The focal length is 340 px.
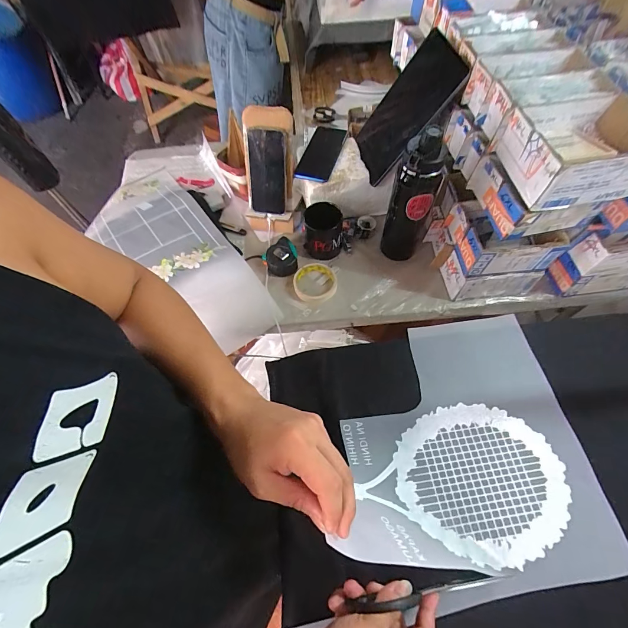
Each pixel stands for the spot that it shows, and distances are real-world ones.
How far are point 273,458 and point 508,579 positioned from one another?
1.062ft

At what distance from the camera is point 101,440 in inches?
8.33

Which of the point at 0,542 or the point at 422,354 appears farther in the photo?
the point at 422,354

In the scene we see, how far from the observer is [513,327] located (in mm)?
529

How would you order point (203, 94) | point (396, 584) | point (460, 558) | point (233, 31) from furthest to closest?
point (203, 94) → point (233, 31) → point (460, 558) → point (396, 584)

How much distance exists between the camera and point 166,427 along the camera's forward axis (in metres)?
0.279

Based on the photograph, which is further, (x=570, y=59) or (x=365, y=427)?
(x=570, y=59)

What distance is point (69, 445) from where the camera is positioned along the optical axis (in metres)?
0.191

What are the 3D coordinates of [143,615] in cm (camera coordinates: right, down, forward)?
(-11.2, 19.9, 22.2)

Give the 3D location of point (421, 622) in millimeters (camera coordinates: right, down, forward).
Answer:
(105, 300, 328)

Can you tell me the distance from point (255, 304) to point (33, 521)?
562 millimetres

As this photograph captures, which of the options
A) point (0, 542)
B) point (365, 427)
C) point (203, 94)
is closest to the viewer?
point (0, 542)

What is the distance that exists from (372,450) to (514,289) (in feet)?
1.580

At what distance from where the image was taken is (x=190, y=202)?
0.854 m

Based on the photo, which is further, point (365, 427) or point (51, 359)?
point (365, 427)

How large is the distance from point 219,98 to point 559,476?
1521mm

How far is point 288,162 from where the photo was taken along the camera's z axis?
71.3cm

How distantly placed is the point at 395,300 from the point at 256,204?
39.7cm

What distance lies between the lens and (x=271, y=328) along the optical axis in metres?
0.710

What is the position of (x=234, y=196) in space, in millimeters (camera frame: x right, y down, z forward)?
(-206, -305, 875)

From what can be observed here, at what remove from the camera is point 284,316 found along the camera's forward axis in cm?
71.4

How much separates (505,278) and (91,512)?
71.2cm

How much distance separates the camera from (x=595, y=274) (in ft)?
2.092
